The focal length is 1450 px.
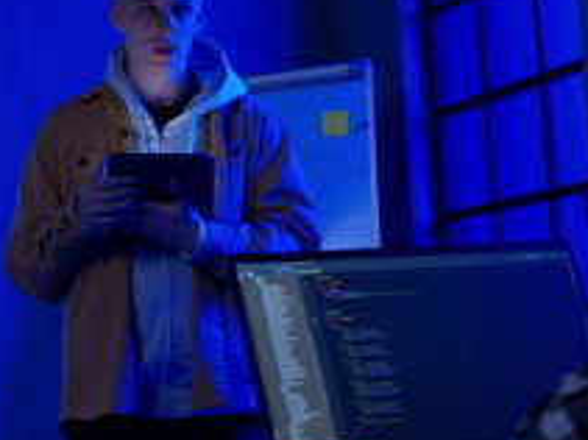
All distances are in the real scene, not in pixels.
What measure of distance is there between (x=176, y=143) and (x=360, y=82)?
1.97 m

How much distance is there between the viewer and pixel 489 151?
4.53m

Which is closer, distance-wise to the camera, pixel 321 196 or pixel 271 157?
pixel 271 157

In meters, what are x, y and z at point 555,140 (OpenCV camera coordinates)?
(0.76, -0.23, 4.21)

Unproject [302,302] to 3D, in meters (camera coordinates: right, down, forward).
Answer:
(0.01, 0.11, 1.91)

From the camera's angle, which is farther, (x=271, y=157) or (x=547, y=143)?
(x=547, y=143)

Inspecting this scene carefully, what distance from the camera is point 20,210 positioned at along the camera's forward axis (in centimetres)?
258

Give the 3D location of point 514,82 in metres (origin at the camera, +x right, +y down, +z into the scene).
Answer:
(0.67, -0.42, 4.41)

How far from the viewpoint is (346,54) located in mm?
5051

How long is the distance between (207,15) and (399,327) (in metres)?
3.11

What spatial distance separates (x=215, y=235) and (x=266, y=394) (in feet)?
1.85

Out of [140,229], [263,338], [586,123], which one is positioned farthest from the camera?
[586,123]

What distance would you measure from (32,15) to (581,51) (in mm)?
1775

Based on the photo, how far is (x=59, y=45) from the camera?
4.71 meters

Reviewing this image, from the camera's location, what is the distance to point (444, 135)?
4.73 meters

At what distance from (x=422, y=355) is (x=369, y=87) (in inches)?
103

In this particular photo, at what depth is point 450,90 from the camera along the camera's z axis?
15.5 feet

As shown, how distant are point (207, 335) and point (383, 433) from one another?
0.58m

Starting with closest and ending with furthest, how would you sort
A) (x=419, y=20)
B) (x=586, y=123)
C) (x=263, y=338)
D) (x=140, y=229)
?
(x=263, y=338) < (x=140, y=229) < (x=586, y=123) < (x=419, y=20)

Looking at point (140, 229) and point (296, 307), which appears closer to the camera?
point (296, 307)

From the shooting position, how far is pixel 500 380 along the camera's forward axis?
6.59ft

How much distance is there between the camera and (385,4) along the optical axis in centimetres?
482

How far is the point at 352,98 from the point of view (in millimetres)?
4530
